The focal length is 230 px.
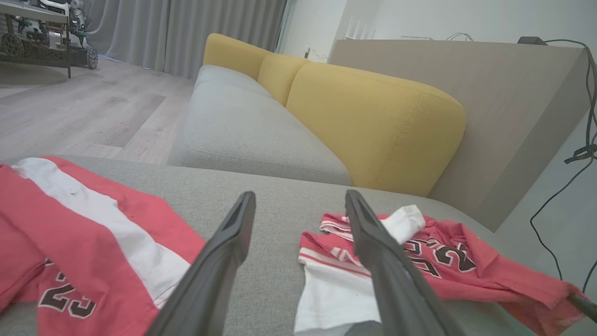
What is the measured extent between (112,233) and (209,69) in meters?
2.016

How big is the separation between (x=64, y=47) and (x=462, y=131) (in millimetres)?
2881

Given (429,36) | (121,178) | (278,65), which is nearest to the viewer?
(121,178)

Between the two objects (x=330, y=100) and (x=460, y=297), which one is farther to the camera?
(x=330, y=100)

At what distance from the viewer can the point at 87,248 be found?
0.585 ft

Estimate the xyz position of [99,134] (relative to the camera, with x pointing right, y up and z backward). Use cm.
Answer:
(-99.4, 13.6, -111.6)

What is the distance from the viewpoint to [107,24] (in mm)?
2527

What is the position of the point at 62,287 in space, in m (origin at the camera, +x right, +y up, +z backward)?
(-0.183, -0.099, -0.166)

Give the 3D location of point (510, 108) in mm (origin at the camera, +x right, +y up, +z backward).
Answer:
(658, 160, -668)

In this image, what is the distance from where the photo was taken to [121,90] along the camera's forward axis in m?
1.784

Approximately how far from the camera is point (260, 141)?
694mm

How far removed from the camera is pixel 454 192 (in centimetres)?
78.3

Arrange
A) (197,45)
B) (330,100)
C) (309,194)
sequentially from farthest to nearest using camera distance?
(197,45), (330,100), (309,194)

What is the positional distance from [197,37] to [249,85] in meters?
1.815

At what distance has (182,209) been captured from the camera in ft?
1.007

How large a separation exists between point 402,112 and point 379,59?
70.5 centimetres

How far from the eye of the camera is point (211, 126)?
698 millimetres

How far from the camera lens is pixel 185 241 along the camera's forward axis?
245mm

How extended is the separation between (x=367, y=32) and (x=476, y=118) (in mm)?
1340

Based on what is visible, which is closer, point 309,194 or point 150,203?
point 150,203

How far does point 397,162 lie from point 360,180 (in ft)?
0.445

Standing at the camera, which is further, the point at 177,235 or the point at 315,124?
the point at 315,124

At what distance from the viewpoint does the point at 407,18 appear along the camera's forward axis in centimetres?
145.0
